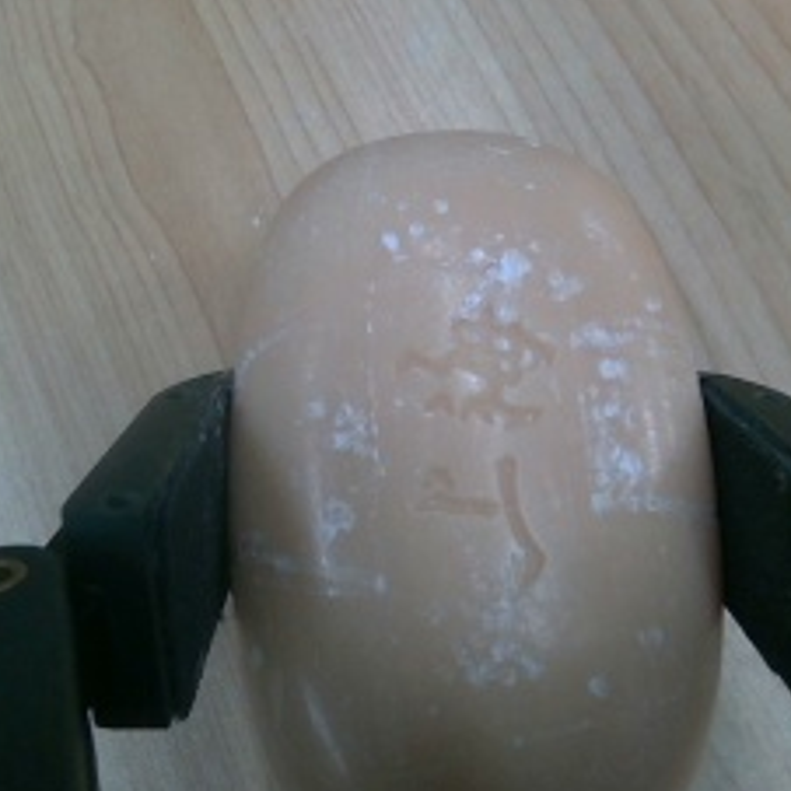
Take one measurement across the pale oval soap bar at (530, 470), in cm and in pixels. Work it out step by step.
Actual size ≈ 4.9 cm
Edges: (232, 470), (708, 470)
Size in the image = 708 − 232 = 476 px
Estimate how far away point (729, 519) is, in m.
0.081
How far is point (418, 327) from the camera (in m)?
0.075
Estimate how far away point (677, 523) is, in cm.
7.3
